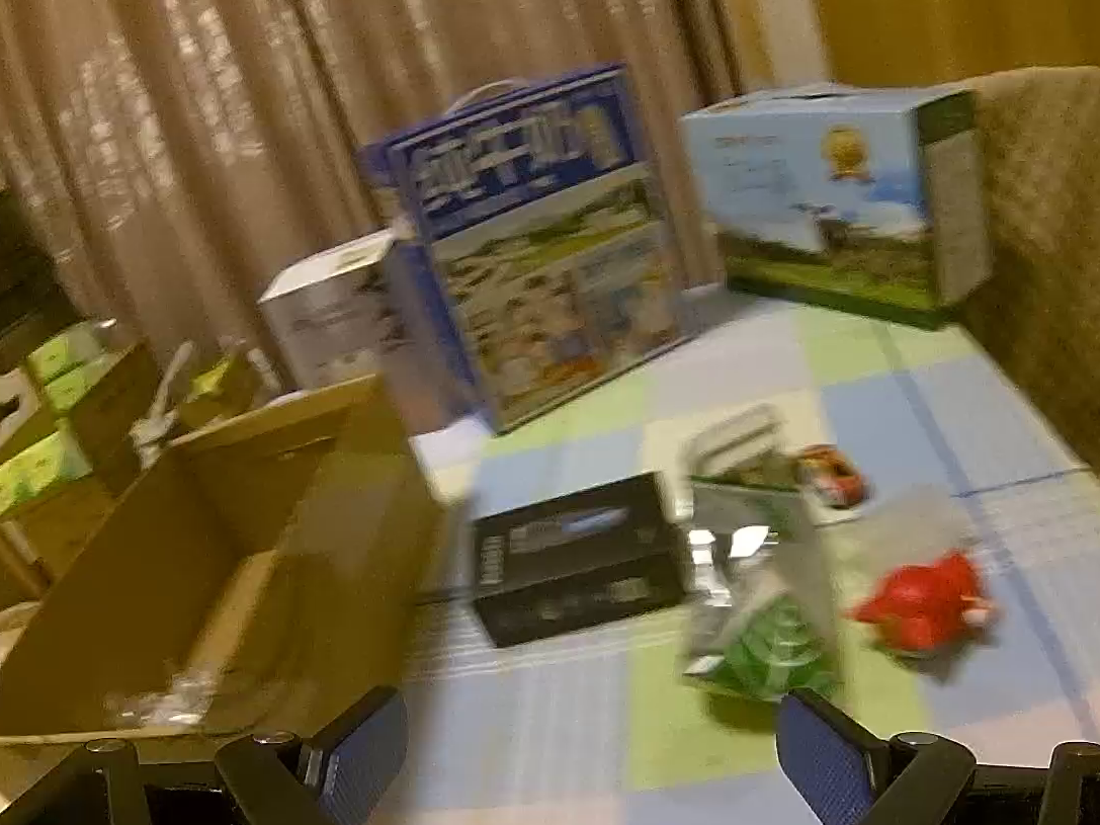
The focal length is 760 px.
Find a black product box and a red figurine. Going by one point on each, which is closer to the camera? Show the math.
Black product box: pixel (557, 566), depth ~ 43.8 cm
Red figurine: pixel (923, 606), depth ~ 33.8 cm
Comparison: 33.8 < 43.8
Answer: red figurine
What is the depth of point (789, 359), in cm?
64.9
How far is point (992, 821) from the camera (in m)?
0.080
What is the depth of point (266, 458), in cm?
57.1
